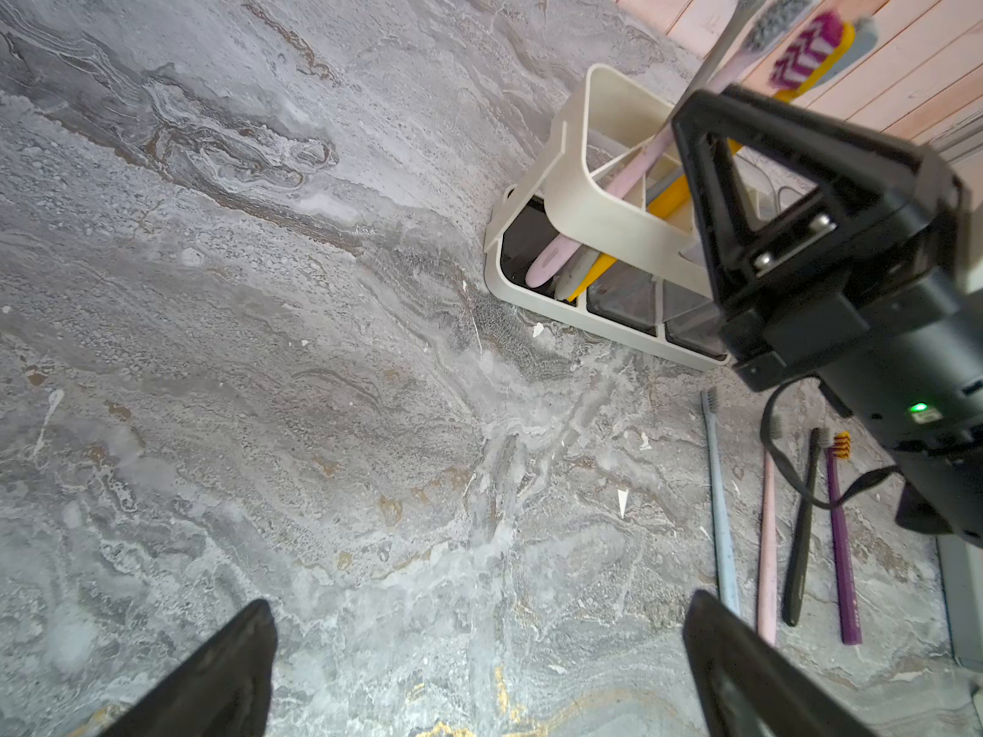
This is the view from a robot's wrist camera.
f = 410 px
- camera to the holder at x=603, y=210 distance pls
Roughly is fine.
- The holder at x=603, y=210 sits about 0.20 metres away.
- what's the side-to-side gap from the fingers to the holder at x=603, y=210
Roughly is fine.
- Maybe 0.06 metres right.
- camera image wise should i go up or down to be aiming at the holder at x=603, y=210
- Should be up.
